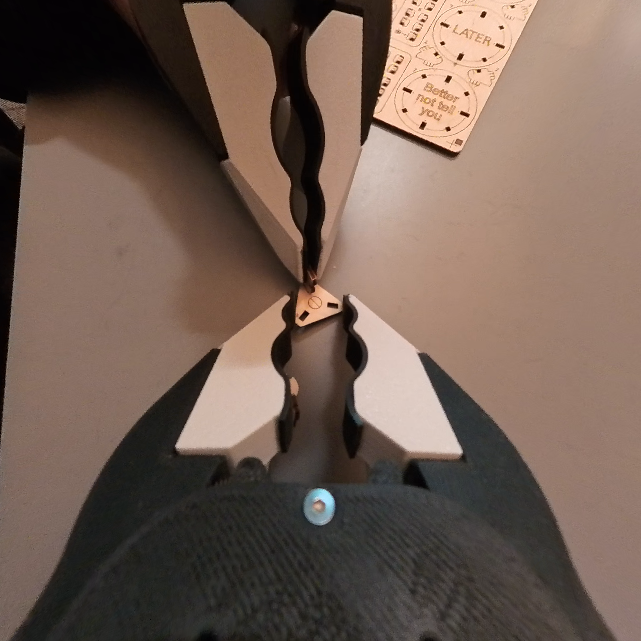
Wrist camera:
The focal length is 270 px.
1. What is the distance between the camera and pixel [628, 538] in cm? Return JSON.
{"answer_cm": 13.4}
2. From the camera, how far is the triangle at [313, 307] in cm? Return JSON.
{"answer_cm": 15.1}
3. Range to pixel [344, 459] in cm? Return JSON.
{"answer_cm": 14.1}
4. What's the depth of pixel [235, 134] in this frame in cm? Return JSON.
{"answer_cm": 9.9}
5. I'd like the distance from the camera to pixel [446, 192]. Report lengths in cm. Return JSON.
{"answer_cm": 16.9}
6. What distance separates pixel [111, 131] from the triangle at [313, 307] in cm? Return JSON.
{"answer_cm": 17.9}
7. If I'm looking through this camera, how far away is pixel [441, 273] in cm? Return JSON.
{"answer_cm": 15.9}
